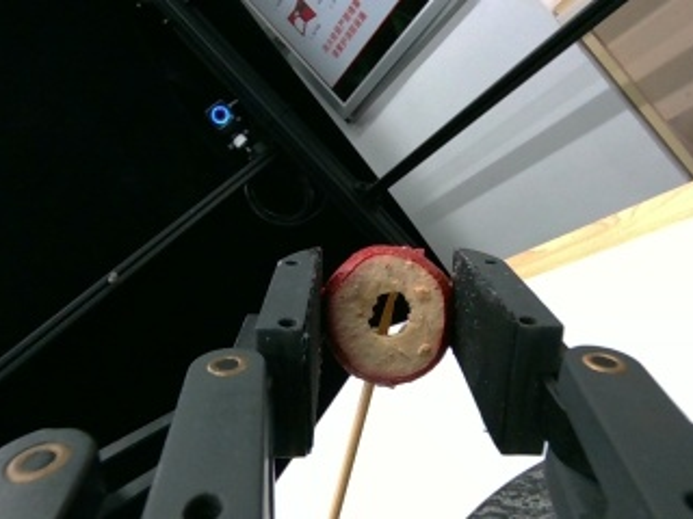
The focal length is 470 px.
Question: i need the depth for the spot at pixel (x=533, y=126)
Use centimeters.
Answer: approx. 137.5 cm

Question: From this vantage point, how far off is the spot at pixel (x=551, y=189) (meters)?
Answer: approx. 1.446 m

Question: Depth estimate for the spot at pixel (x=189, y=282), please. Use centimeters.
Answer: approx. 127.1 cm

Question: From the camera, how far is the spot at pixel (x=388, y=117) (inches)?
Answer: approx. 61.3 in

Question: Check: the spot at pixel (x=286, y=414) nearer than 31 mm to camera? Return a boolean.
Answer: false

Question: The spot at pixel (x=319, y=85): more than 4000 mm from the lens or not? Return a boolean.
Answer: false

